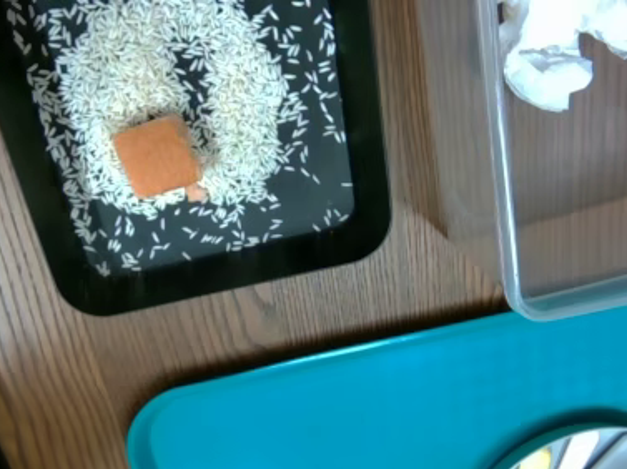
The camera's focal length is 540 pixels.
### Toward the black tray at (115, 293) in the image: is the orange cube at (152, 147) moved up or down? Format: JSON
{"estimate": "down"}

### To be centred horizontally in the shot, must the orange cube at (152, 147) move to the right or to the left? Format: JSON
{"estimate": "right"}

### I'm curious, is the orange cube at (152, 147) narrower than 2 centimetres? Format: JSON
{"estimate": false}

